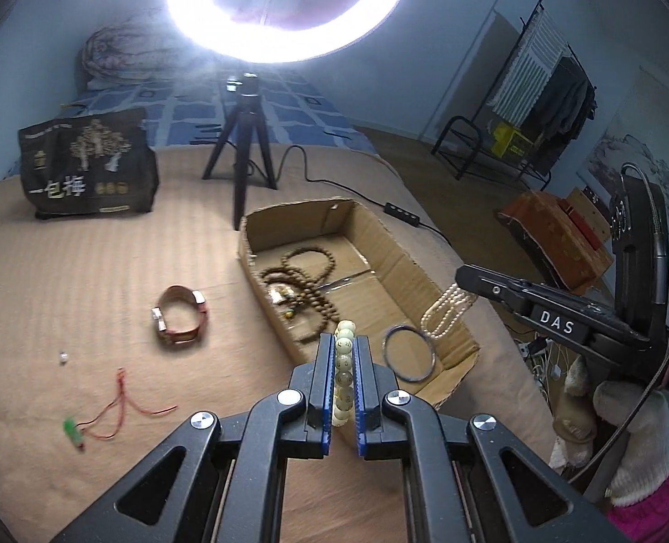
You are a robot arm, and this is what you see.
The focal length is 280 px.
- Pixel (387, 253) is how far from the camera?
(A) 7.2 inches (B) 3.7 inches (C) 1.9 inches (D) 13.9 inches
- (D) 13.9 inches
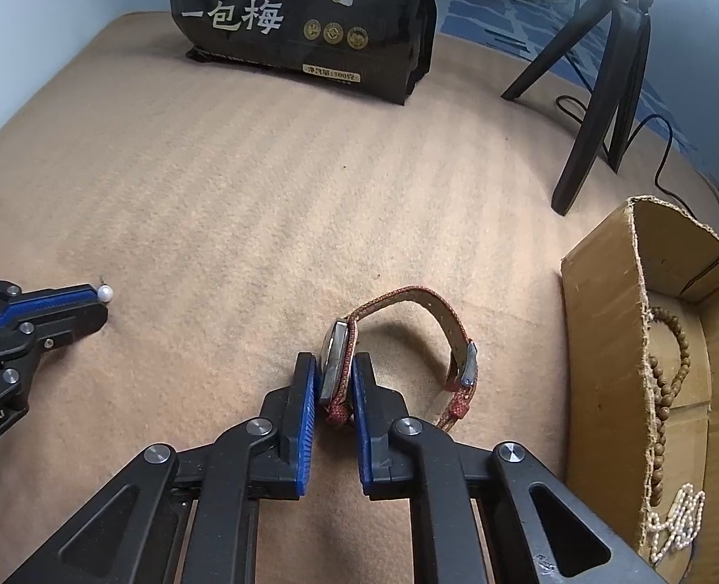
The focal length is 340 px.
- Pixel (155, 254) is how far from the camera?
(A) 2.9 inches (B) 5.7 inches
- (B) 5.7 inches
